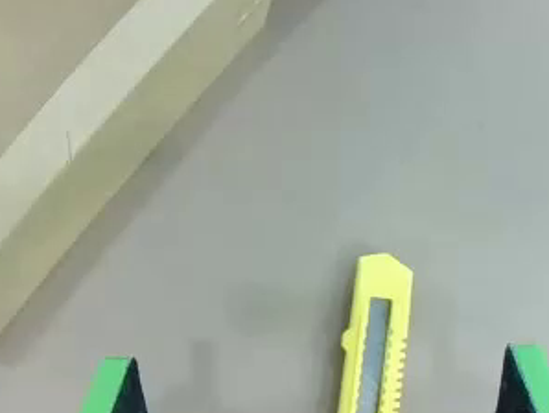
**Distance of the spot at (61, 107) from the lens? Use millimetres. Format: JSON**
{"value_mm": 174}

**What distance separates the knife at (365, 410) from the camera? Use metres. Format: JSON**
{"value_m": 0.259}

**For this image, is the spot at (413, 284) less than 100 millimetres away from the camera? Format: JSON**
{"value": false}

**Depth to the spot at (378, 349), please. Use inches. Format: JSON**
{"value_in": 10.3}

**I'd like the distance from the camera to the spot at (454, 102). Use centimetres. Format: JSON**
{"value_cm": 27.7}

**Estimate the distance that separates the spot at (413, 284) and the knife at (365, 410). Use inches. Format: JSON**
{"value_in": 2.1}

